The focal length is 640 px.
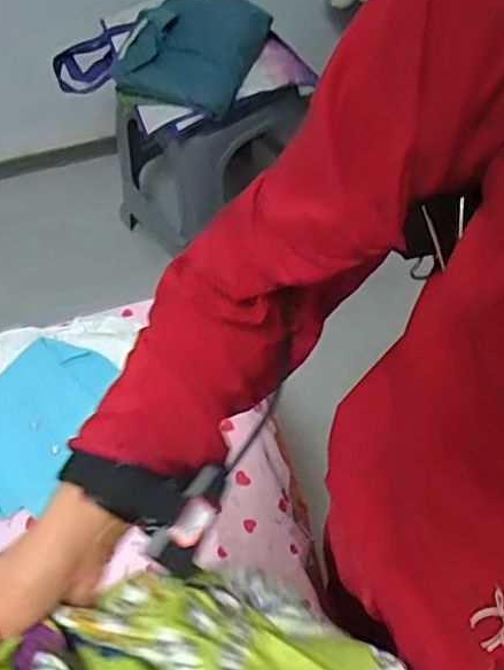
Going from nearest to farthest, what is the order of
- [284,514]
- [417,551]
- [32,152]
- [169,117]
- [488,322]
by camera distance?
[488,322] → [417,551] → [284,514] → [169,117] → [32,152]

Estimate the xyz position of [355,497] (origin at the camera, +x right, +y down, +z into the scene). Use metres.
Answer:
(0.073, 0.116, 0.447)

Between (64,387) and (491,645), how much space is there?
71.8 cm

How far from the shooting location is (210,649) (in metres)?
0.354

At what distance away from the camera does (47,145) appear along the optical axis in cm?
187.7

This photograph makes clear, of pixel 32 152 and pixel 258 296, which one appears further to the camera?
pixel 32 152

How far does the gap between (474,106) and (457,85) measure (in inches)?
0.39

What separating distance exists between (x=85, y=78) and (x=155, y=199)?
36.0 centimetres

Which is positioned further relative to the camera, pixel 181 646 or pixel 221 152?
pixel 221 152

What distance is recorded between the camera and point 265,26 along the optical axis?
4.165 feet

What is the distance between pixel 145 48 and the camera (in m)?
1.234

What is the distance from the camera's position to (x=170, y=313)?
0.378 m

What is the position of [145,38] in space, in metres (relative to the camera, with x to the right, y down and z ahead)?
(-0.195, -0.538, 1.238)

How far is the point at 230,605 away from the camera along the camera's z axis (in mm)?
391

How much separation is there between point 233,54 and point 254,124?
131mm

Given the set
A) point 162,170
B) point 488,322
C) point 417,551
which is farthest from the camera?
point 162,170

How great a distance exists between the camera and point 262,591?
0.426 meters

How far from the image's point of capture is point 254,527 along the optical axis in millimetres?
820

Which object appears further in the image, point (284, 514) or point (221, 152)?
point (221, 152)

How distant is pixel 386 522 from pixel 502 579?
0.126m

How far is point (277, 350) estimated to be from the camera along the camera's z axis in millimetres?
403

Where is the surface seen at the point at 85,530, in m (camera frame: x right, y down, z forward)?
(-0.095, 0.112, 0.360)

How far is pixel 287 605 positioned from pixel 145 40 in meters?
1.107
